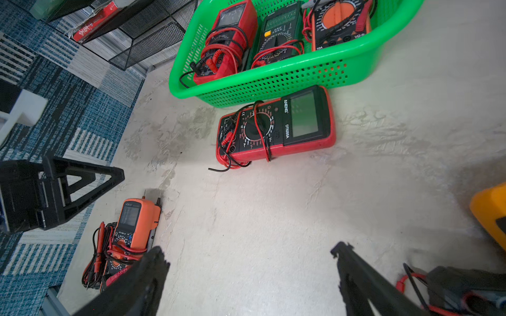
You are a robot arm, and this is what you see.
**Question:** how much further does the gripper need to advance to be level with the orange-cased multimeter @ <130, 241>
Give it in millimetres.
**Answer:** 166 mm.

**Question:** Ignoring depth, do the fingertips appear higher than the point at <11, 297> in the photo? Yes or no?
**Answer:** Yes.

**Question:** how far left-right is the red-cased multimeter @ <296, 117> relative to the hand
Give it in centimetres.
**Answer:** Right 6.4 cm.

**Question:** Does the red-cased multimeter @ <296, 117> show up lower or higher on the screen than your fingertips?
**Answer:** Higher.

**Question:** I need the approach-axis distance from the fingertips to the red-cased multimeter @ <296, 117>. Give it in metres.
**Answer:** 0.189 m.

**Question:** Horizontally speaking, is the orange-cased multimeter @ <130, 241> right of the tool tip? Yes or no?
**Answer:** No.

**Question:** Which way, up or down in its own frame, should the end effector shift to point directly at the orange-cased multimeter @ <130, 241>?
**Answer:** Down.

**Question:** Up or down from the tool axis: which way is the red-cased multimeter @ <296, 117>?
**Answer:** Up.

